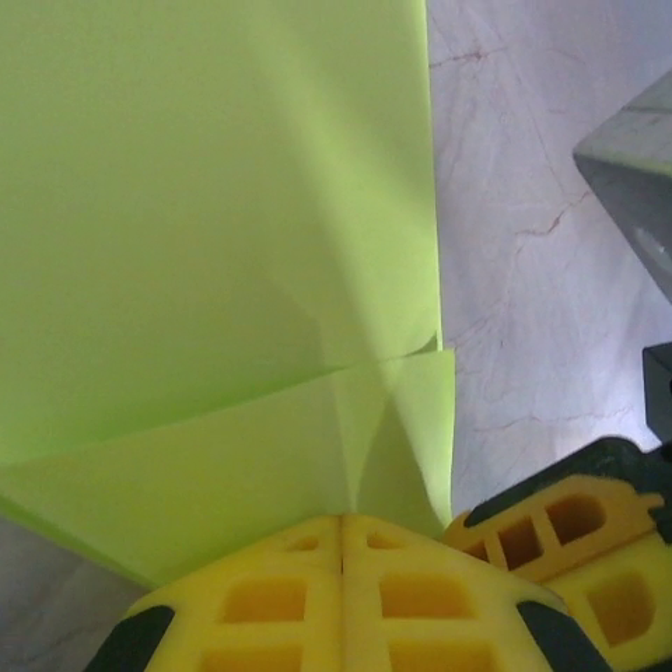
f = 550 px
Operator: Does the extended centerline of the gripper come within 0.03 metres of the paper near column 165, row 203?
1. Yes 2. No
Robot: 2
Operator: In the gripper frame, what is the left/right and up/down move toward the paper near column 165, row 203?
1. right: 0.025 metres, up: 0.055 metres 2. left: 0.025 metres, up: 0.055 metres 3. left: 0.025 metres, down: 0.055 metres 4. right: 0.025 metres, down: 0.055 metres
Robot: 2
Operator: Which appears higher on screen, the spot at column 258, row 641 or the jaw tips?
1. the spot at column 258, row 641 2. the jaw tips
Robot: 2
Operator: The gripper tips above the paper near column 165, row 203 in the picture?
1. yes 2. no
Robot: 2
